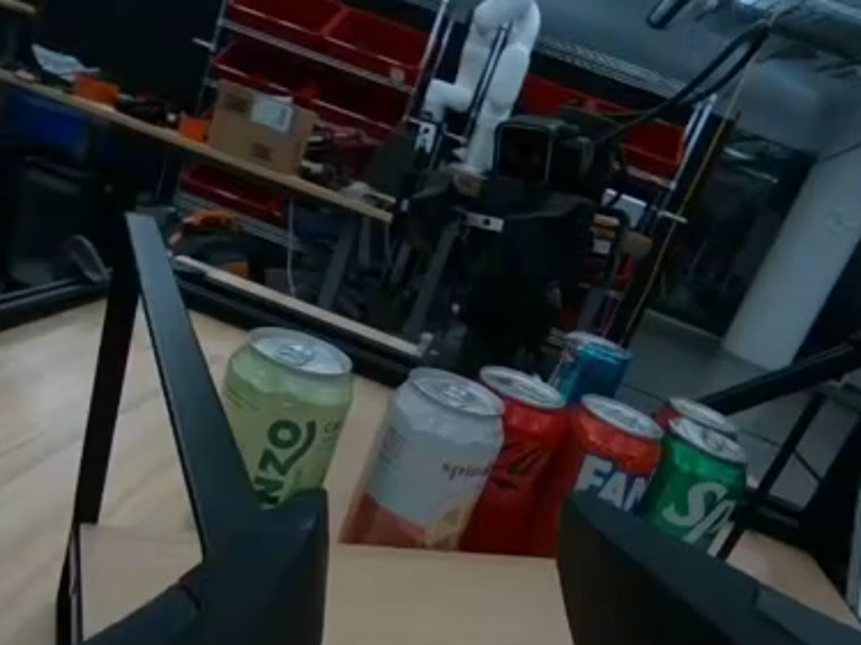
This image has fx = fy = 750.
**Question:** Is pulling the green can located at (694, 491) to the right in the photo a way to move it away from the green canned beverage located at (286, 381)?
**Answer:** yes

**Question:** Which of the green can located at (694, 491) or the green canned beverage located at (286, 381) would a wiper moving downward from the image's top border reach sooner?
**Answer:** the green canned beverage

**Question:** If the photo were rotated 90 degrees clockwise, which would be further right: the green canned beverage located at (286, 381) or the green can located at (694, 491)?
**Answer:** the green canned beverage

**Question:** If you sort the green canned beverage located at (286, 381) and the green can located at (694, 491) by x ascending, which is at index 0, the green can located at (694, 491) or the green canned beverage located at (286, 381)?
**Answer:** the green canned beverage

